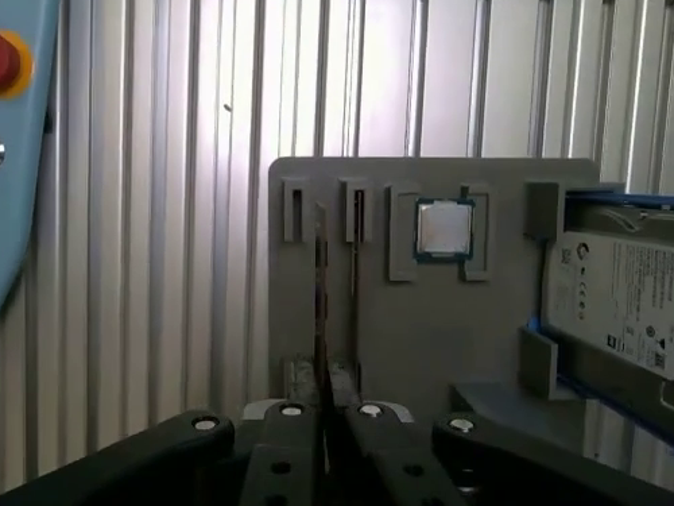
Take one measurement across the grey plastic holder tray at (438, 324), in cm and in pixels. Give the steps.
Physical span: about 16.2 cm
Edge pixels: (431, 415), (433, 159)
Span in the image = sqrt((433 - 431)^2 + (415 - 159)^2) = 256 px
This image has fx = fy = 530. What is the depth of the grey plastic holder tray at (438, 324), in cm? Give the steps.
Distance from the camera = focal length * physical span / span in the image = 530 * 16.2 / 256 = 33.5 cm
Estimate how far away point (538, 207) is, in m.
0.31
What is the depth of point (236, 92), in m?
0.33
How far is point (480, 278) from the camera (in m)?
0.32
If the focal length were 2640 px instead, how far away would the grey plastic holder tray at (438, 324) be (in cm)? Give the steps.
Distance from the camera = focal length * physical span / span in the image = 2640 * 16.2 / 256 = 167.1 cm
